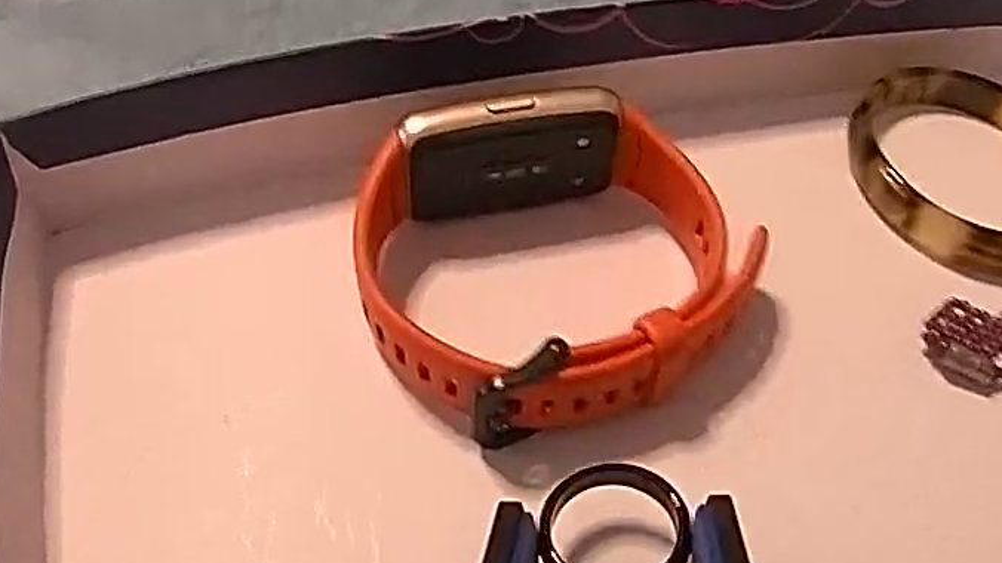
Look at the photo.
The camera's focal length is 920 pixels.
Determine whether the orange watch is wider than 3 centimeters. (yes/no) yes
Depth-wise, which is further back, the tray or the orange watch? The orange watch is further.
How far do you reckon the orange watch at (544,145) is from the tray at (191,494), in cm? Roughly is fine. They're about 9 centimeters apart.
